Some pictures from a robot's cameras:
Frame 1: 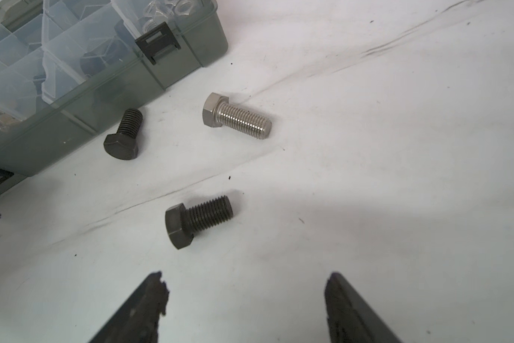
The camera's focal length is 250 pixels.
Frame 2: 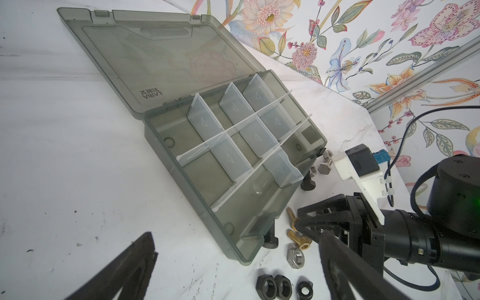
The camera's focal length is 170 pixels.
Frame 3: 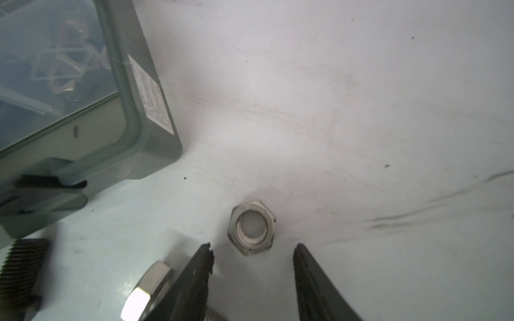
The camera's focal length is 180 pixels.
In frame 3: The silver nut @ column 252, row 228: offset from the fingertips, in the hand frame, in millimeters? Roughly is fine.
2 mm to the right; 5 mm up; 11 mm forward
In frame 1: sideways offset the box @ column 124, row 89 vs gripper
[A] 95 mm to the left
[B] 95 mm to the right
A
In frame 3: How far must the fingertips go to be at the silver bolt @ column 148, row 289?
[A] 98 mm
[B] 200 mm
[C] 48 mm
C
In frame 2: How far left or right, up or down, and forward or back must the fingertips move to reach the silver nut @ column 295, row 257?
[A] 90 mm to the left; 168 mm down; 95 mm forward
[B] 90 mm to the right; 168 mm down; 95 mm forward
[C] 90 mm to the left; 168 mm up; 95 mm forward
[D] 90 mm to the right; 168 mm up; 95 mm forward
B
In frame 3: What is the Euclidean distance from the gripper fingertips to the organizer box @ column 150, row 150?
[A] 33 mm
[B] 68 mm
B
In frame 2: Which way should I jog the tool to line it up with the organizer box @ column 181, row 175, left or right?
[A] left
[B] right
A
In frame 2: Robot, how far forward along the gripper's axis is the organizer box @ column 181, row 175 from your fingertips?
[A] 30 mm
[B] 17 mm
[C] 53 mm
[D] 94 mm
D
